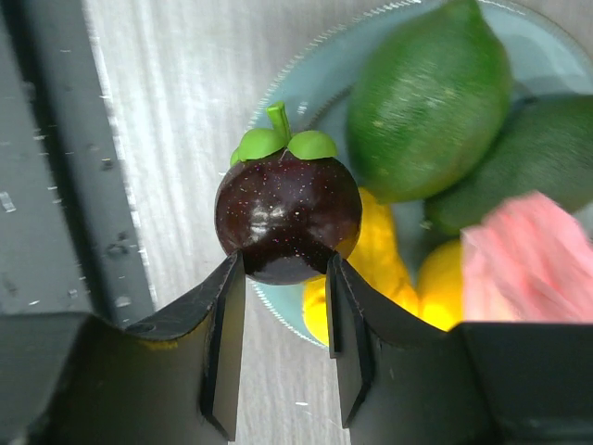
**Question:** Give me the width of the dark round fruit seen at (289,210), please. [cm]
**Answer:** The span of the dark round fruit seen at (289,210) from edge to edge is 6.0 centimeters.

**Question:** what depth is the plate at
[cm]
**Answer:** The plate lies at roughly 18.2 centimeters from the camera.

